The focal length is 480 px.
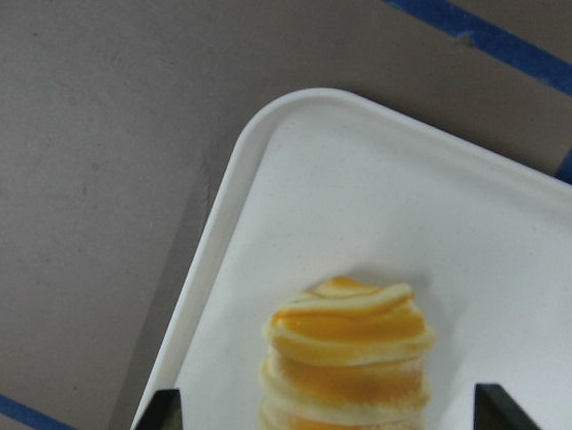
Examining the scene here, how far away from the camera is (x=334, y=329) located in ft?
0.570

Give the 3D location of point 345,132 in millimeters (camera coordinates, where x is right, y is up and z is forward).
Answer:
(23, 32, 189)

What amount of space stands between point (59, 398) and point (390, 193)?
0.180 metres

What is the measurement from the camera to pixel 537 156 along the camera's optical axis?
18.8cm

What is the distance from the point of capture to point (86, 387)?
22.3 cm

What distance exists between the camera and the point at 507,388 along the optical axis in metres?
0.207

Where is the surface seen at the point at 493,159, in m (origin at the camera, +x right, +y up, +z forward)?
(0.079, 0.021, 0.183)

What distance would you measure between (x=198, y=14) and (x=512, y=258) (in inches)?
6.20

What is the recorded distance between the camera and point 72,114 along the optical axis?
19.7 centimetres

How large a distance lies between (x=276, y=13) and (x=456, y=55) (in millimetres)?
70

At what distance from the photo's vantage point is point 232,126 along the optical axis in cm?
19.4

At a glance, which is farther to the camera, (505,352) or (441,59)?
(505,352)

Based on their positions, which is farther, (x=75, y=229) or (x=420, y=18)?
(x=75, y=229)

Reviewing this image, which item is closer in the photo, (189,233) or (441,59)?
(441,59)

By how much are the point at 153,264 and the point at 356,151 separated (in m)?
0.099

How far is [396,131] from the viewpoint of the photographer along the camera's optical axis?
0.610 ft

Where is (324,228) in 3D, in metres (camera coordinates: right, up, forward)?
(0.016, -0.006, 0.198)

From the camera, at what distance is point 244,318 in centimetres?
20.9

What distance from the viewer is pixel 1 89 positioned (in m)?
0.197

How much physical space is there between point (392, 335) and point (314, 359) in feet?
0.098

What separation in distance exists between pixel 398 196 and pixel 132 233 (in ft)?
0.369
